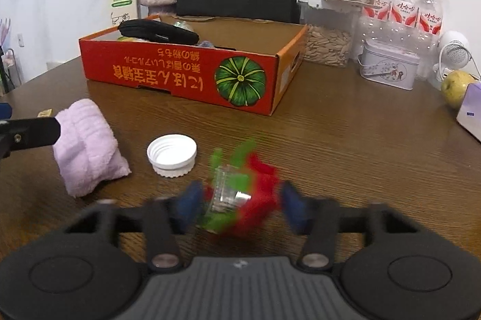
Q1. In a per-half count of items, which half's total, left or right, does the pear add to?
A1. right

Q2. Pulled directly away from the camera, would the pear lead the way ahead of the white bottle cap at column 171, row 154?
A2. yes

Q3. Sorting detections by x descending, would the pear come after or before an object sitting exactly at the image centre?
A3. before

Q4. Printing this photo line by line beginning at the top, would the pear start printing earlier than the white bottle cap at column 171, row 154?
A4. yes

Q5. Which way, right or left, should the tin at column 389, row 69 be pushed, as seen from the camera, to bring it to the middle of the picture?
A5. left

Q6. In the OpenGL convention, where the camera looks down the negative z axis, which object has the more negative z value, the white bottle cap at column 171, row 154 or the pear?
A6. the pear

